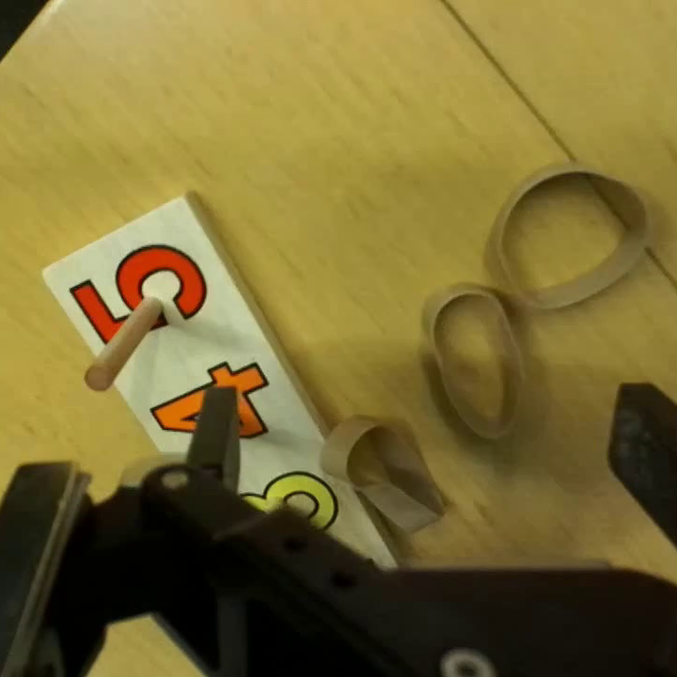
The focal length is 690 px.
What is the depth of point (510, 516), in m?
0.248
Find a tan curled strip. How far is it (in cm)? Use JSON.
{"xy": [405, 496], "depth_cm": 23.3}
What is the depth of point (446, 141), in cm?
19.9
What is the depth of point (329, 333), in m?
0.224
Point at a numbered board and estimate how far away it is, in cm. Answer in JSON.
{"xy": [209, 346], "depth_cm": 21.6}
